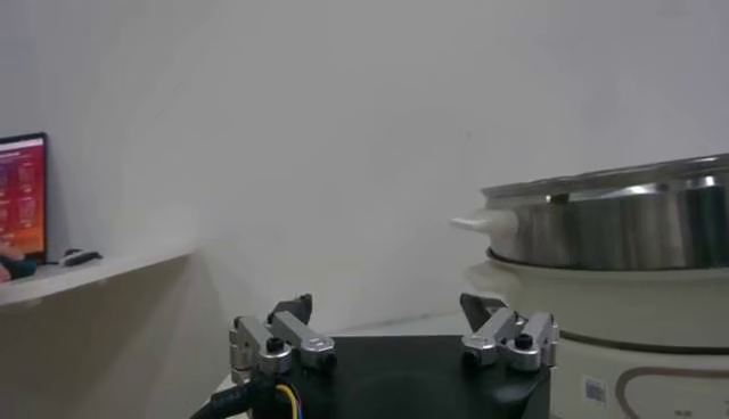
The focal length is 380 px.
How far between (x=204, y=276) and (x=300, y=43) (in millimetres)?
460

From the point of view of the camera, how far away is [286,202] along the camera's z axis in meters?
0.69

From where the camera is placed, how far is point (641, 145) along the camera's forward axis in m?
0.69

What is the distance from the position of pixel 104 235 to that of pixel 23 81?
1.025 feet

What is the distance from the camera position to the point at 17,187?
0.67 metres

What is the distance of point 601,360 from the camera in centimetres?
28.4

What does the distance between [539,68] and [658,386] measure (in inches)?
22.98

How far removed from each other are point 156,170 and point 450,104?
55.2 centimetres

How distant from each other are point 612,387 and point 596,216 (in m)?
0.13

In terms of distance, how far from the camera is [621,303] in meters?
0.28

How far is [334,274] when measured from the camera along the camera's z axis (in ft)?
2.28

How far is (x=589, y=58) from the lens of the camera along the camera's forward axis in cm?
68.3

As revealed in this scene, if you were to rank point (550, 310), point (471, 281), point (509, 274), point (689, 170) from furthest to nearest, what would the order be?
1. point (471, 281)
2. point (509, 274)
3. point (550, 310)
4. point (689, 170)

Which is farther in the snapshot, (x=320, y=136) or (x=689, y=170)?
(x=320, y=136)

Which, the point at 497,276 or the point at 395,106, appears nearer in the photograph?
the point at 497,276

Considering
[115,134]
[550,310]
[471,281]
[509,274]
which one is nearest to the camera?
[550,310]

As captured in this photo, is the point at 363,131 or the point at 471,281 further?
the point at 363,131

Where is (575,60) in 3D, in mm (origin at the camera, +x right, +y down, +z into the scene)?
(382, -280, 683)

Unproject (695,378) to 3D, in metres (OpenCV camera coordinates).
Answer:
(0.220, 0.111, 0.250)

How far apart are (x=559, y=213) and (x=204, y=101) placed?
2.044 ft

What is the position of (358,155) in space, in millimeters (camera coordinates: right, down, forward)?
(-18, -105, 685)

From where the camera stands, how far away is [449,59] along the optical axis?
2.230ft

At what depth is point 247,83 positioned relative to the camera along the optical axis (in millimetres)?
677
